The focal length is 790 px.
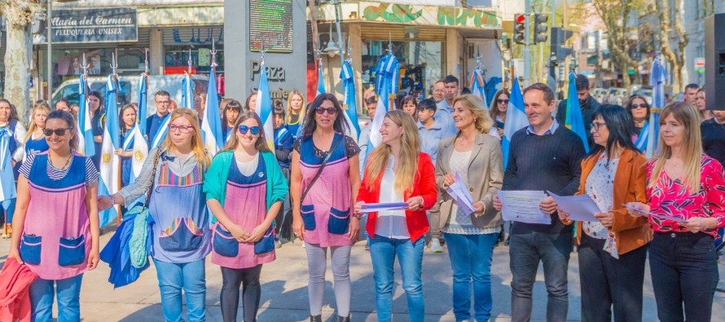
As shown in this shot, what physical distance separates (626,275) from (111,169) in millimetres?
7516

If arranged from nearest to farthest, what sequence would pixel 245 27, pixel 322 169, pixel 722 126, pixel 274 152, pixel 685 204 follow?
1. pixel 685 204
2. pixel 322 169
3. pixel 722 126
4. pixel 274 152
5. pixel 245 27

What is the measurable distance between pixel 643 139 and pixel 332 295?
14.3 feet

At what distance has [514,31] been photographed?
23.4 metres

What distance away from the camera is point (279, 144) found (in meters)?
9.41

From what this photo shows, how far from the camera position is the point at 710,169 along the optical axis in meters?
4.59

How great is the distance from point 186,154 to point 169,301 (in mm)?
1001

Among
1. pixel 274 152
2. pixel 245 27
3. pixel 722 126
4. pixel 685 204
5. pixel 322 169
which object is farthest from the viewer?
pixel 245 27

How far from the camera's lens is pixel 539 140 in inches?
207

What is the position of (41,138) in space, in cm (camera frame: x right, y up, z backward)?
(-356, 25, -880)

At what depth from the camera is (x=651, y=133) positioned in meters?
9.49

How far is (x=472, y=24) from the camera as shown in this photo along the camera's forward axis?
950 inches

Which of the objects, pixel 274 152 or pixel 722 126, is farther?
pixel 274 152

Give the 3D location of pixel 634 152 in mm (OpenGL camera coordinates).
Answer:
(1660, 50, -4840)

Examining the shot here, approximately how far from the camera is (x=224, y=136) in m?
10.3

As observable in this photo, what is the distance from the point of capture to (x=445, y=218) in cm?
583

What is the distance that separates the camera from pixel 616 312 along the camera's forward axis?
16.3ft

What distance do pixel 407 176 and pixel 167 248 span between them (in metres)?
1.72

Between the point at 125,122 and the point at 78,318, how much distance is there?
5343mm

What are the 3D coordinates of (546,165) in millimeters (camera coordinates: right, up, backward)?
(1203, -32, -5203)

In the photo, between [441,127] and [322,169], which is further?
[441,127]

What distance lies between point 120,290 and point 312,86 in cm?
1606
